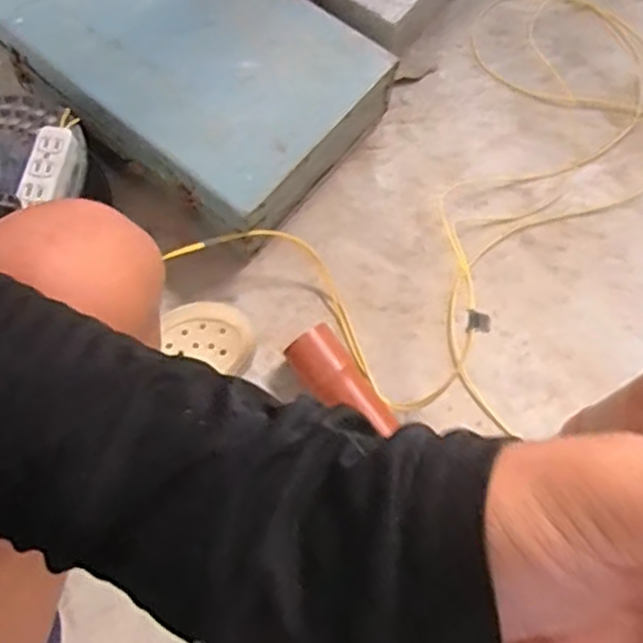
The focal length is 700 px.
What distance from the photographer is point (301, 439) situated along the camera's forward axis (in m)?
0.203

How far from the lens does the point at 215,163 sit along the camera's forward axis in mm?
812

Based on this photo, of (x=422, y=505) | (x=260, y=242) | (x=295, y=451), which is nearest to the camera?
(x=422, y=505)

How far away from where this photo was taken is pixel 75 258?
14.06 inches

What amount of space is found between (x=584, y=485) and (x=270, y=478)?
0.079 m

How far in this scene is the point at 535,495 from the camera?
16.9 cm

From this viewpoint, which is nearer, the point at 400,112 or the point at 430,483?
the point at 430,483

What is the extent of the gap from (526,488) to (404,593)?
38mm

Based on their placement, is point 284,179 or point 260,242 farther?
point 260,242

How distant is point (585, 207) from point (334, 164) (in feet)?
1.092

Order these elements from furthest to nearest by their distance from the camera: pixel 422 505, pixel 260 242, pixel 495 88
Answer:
pixel 495 88 → pixel 260 242 → pixel 422 505

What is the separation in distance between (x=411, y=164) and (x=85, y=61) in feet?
1.503

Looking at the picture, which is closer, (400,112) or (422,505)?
(422,505)

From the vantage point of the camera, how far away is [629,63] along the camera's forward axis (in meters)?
0.985

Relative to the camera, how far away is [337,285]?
92.4 cm

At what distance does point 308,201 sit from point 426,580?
780 mm

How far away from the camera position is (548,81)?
3.223 feet

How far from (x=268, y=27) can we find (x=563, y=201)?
0.450m

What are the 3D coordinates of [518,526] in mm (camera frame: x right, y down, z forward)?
(41, 42, 167)

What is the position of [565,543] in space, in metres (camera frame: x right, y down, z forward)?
(0.050, 0.044, 0.163)

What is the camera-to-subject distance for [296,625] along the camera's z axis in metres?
0.194

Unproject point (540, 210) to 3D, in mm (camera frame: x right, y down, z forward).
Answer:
(286, -152, 939)

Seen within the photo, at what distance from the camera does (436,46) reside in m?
0.990
